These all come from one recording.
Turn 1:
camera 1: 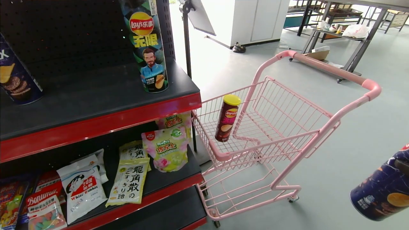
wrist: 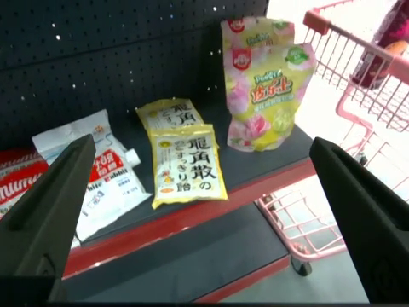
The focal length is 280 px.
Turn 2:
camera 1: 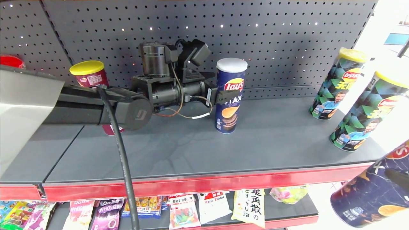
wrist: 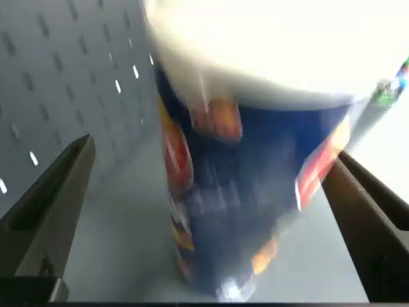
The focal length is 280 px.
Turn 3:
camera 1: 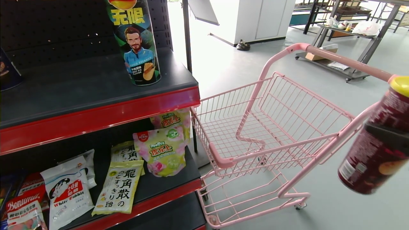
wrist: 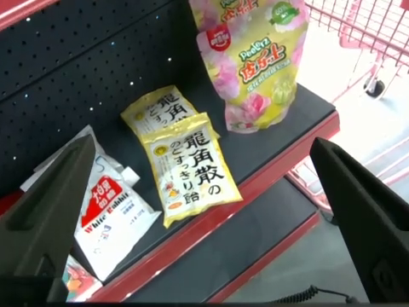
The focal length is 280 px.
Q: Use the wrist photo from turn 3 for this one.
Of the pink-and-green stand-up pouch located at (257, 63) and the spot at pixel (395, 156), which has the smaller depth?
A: The pink-and-green stand-up pouch located at (257, 63).
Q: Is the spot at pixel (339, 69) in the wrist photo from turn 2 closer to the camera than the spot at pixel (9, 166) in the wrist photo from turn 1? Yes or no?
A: Yes.
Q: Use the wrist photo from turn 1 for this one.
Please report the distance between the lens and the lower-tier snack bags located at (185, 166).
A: Approx. 52.1 centimeters.
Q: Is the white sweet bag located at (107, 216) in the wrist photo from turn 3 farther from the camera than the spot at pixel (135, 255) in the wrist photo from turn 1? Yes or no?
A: No.
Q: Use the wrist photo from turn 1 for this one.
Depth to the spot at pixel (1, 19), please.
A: Approx. 42.5 centimeters.
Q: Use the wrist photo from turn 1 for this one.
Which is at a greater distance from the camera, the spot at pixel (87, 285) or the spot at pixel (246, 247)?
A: The spot at pixel (246, 247).
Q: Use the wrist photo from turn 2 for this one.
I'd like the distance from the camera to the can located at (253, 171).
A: Approx. 8.9 centimeters.
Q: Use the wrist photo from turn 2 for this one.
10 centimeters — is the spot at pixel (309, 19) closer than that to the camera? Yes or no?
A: Yes.
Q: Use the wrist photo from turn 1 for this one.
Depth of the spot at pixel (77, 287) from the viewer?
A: Approx. 74.2 centimeters.
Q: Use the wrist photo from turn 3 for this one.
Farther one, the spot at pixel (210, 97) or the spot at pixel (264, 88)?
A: The spot at pixel (210, 97).
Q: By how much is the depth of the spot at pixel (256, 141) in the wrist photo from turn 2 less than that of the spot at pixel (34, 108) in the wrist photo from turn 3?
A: 39.2 centimeters.
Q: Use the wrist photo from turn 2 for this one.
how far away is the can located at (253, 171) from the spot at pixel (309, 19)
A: Approx. 4.4 centimeters.
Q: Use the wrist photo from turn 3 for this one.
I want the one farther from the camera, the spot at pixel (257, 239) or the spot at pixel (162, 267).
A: The spot at pixel (257, 239).
